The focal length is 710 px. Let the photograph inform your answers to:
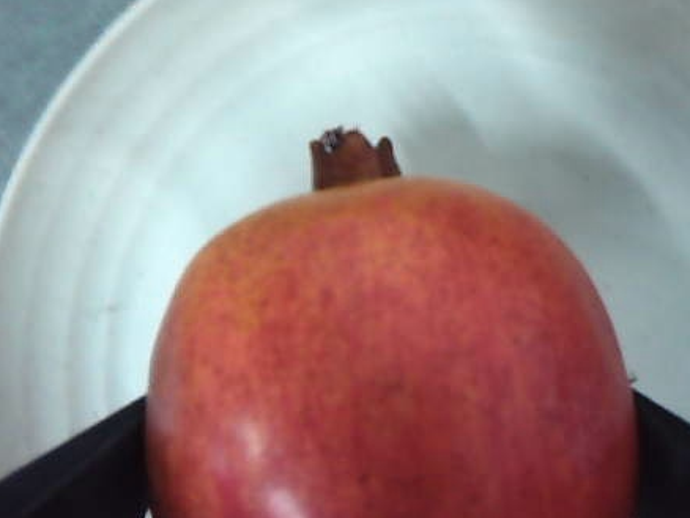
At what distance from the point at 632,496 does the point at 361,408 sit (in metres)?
0.043

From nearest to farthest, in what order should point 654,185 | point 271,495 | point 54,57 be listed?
point 271,495 < point 654,185 < point 54,57

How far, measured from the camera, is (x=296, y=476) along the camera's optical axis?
0.082 meters

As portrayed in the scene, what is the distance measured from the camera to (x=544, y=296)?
0.300ft

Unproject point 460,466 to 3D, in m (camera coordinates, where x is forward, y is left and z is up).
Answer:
(0.081, -0.013, -0.024)

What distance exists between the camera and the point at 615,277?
0.488ft

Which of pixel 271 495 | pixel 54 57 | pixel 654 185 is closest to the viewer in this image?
pixel 271 495

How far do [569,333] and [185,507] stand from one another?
0.173ft

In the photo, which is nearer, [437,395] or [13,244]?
[437,395]

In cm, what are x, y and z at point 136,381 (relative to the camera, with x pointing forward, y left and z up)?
(17.6, 5.0, -3.0)

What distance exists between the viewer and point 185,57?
155 millimetres

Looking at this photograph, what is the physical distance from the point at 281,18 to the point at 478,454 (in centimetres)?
10.7

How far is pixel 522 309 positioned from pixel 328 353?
2.5 centimetres

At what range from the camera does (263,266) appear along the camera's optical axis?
0.094m

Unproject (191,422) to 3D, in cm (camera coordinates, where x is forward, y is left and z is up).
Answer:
(8.9, 1.9, -2.0)

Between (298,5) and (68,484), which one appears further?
(298,5)

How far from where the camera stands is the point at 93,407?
0.178 m

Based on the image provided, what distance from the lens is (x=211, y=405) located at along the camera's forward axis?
0.289 ft

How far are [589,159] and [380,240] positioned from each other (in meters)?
0.077

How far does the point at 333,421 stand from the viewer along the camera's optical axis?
8.3cm

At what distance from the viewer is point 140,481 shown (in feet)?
0.377

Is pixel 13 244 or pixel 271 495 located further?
pixel 13 244

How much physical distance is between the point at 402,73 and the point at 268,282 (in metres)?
0.083
